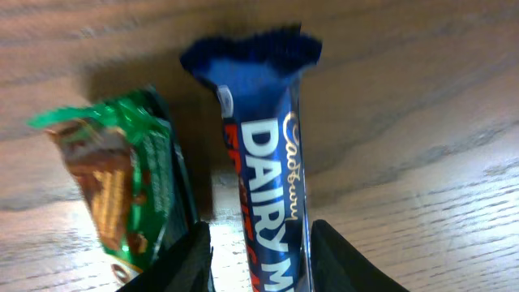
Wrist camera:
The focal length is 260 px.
<question>Is the gripper currently to the right of the green packet, so that it must move left? Reply YES or NO.</question>
<answer>YES</answer>
<question>Should the arm shift up or down, in the image from its camera, to be aimed at the green packet?</question>
<answer>up</answer>
